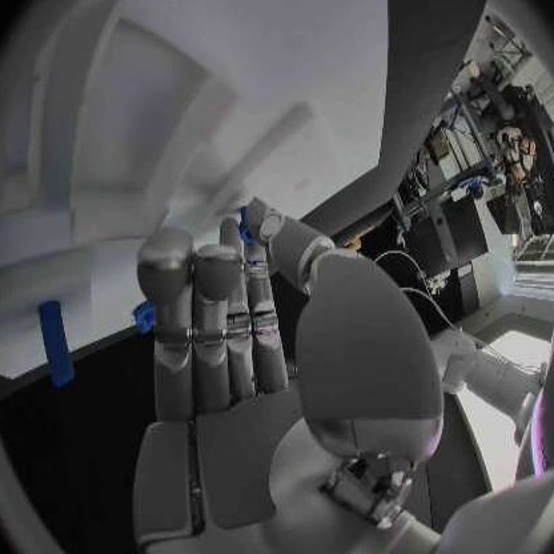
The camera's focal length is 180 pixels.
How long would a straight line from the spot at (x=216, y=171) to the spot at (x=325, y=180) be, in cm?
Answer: 11.6cm
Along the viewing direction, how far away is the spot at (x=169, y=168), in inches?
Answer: 2.7in
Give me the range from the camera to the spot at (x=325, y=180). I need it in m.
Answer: 0.165m
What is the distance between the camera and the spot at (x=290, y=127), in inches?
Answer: 3.3in
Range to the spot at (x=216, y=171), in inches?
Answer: 3.5in
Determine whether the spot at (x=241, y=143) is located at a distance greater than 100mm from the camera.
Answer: no
